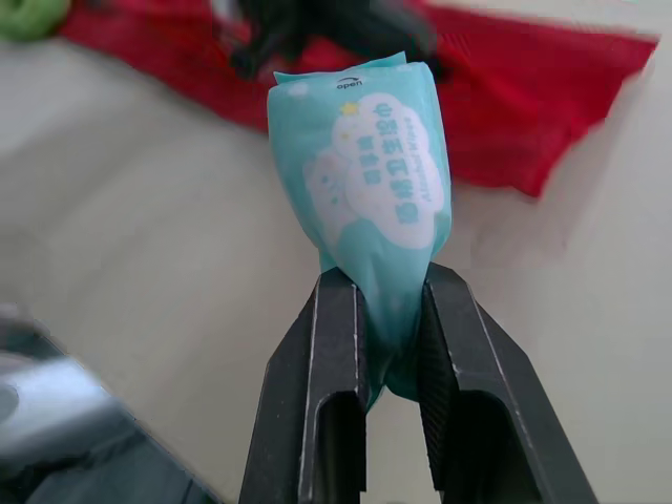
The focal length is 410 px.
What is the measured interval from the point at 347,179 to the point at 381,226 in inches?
0.50

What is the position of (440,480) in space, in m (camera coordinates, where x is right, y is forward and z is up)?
(0.017, 0.067, -0.039)

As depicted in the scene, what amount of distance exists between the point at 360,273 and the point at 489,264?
12.6 centimetres

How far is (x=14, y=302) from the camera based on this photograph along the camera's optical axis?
0.206 metres

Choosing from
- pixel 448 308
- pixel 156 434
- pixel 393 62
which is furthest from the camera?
pixel 156 434

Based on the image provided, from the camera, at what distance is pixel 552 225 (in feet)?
0.619

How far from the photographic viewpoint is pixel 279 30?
19.5cm

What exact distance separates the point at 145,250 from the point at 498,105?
200 mm

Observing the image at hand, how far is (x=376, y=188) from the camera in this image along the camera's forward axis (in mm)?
80

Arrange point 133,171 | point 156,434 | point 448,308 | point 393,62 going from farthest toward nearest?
1. point 133,171
2. point 156,434
3. point 393,62
4. point 448,308

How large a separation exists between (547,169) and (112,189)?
0.240 m

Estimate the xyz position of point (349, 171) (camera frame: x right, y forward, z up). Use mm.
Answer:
(3, 83, 16)

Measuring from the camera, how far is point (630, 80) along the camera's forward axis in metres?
0.226

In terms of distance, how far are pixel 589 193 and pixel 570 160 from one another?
2.1 cm

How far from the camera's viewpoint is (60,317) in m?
0.199

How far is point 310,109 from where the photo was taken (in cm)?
9.0

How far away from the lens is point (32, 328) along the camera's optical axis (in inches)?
7.78

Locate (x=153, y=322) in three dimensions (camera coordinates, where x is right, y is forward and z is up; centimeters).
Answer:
(-8.6, 19.1, -3.5)

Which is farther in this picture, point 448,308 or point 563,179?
point 563,179

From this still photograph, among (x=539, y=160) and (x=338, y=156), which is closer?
(x=338, y=156)

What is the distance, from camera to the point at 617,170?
198 mm

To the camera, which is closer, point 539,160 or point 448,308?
point 448,308

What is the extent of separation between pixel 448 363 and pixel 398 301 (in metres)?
0.017
